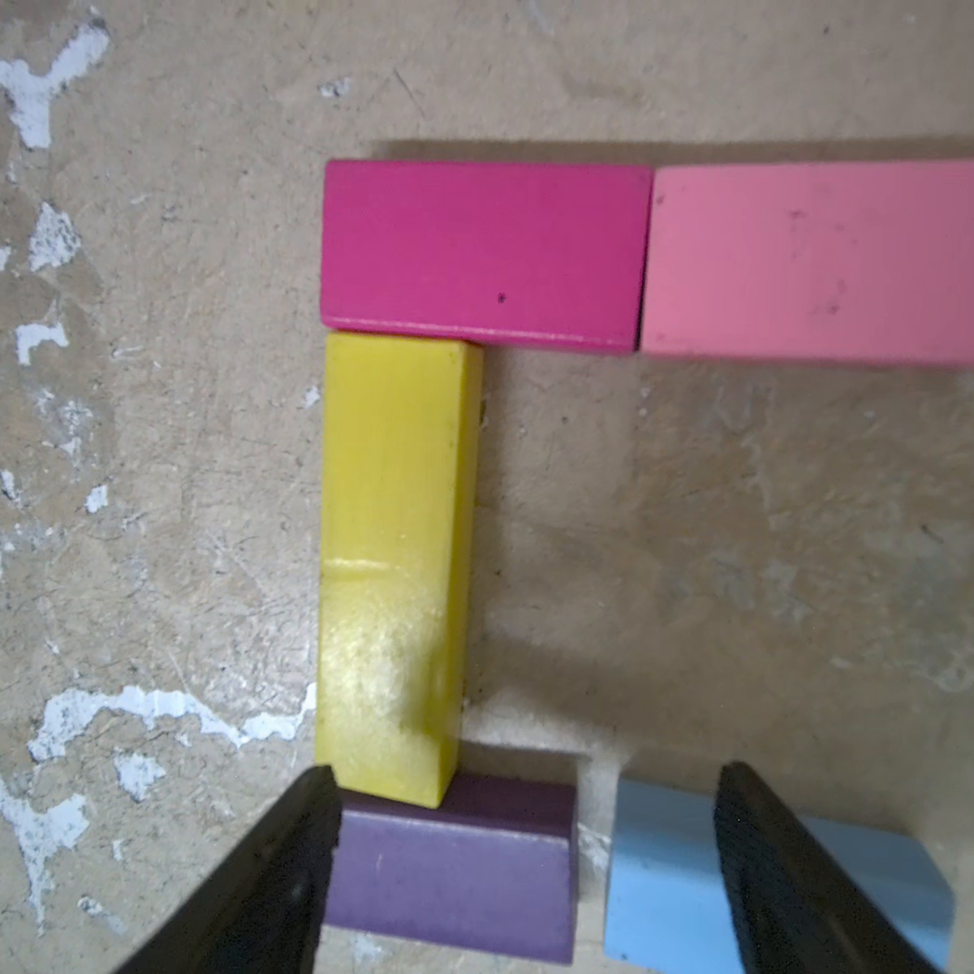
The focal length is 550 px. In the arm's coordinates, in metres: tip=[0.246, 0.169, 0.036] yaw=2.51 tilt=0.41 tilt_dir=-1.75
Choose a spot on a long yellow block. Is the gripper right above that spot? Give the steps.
Long yellow block: pixel (395, 556)
Going straight down, the gripper lands at: (547, 716)
Error right in the image ≈ -0.028 m
Error up in the image ≈ 0.035 m
Image right, in the arm's axes = (cos(yaw), sin(yaw)) = (cos(2.51), sin(2.51)) = (-0.807, 0.590)
Image up, in the arm's axes = (-sin(yaw), cos(yaw)) = (-0.590, -0.807)
Move = error right × image right + error up × image up = -0.028 × (-0.807, 0.590) + 0.035 × (-0.590, -0.807) = (0.002, -0.045) m
Target = tip + move = (0.246, 0.169) + (0.002, -0.045) = (0.248, 0.124) m
Length of the move = √(0.002² + (-0.045)²) = 0.045 m
Lined up (within 0.02 m)? 0.045 ≥ 0.02, so no
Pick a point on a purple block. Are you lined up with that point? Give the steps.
Purple block: pixel (453, 868)
Going straight down, the gripper lands at: (547, 716)
Error right in the image ≈ -0.018 m
Error up in the image ≈ -0.027 m
Image right, in the arm's axes = (cos(yaw), sin(yaw)) = (cos(2.51), sin(2.51)) = (-0.807, 0.590)
Image up, in the arm's axes = (-sin(yaw), cos(yaw)) = (-0.590, -0.807)
Move = error right × image right + error up × image up = -0.018 × (-0.807, 0.590) + (-0.027) × (-0.590, -0.807) = (0.030, 0.011) m
Target = tip + move = (0.246, 0.169) + (0.030, 0.011) = (0.276, 0.180) m
Length of the move = √(0.030² + 0.011²) = 0.032 m
Lined up (within 0.02 m)? 0.032 ≥ 0.02, so no
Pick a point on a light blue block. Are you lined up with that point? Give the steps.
Light blue block: pixel (660, 868)
Going straight down, the gripper lands at: (547, 716)
Error right in the image ≈ 0.024 m
Error up in the image ≈ -0.021 m
Image right, in the arm's axes = (cos(yaw), sin(yaw)) = (cos(2.51), sin(2.51)) = (-0.807, 0.590)
Image up, in the arm's axes = (-sin(yaw), cos(yaw)) = (-0.590, -0.807)
Move = error right × image right + error up × image up = 0.024 × (-0.807, 0.590) + (-0.021) × (-0.590, -0.807) = (-0.007, 0.031) m
Target = tip + move = (0.246, 0.169) + (-0.007, 0.031) = (0.239, 0.200) m
Length of the move = √((-0.007)² + 0.031²) = 0.032 m
Lined up (within 0.02 m)? 0.032 ≥ 0.02, so no
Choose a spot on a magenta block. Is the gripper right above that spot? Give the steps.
Magenta block: pixel (479, 254)
Going straight down, the gripper lands at: (547, 716)
Error right in the image ≈ -0.011 m
Error up in the image ≈ 0.088 m
Image right, in the arm's axes = (cos(yaw), sin(yaw)) = (cos(2.51), sin(2.51)) = (-0.807, 0.590)
Image up, in the arm's axes = (-sin(yaw), cos(yaw)) = (-0.590, -0.807)
Move = error right × image right + error up × image up = -0.011 × (-0.807, 0.590) + 0.088 × (-0.590, -0.807) = (-0.043, -0.078) m
Target = tip + move = (0.246, 0.169) + (-0.043, -0.078) = (0.203, 0.091) m
Length of the move = √((-0.043)² + (-0.078)²) = 0.089 m
Lined up (within 0.02 m)? 0.089 ≥ 0.02, so no
